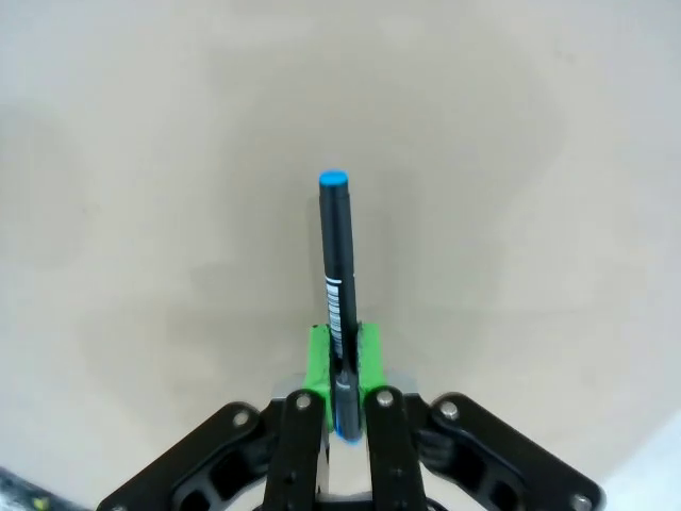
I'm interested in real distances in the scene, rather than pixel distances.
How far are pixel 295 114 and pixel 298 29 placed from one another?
30mm

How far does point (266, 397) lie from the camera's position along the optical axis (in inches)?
7.98

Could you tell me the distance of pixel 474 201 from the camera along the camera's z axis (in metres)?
0.149

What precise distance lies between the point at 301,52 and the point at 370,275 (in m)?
0.093

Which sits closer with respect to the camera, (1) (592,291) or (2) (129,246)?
(2) (129,246)

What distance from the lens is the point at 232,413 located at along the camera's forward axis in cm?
9.8

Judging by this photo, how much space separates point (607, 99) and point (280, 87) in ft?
0.441

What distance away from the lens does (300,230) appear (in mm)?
151

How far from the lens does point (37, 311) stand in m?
0.165

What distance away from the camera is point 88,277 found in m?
0.156

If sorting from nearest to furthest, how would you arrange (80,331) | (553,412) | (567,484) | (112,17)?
(567,484)
(112,17)
(80,331)
(553,412)

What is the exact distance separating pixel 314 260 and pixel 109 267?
0.095 meters

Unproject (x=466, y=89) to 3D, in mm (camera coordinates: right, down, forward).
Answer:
(45, -62, 125)

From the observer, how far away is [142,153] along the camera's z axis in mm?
129

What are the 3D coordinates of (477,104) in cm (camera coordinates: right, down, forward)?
(5.0, -5.8, 12.8)

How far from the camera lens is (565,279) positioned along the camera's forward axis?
0.173 metres

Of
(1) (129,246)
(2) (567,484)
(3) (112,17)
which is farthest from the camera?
(1) (129,246)

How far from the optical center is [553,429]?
24.9 cm

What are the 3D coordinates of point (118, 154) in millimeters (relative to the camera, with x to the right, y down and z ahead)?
(-86, -42, 128)

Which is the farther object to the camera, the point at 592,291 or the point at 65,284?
the point at 592,291

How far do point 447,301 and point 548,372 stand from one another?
0.330ft

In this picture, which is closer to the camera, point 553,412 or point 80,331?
point 80,331

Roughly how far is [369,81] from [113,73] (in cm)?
9.4
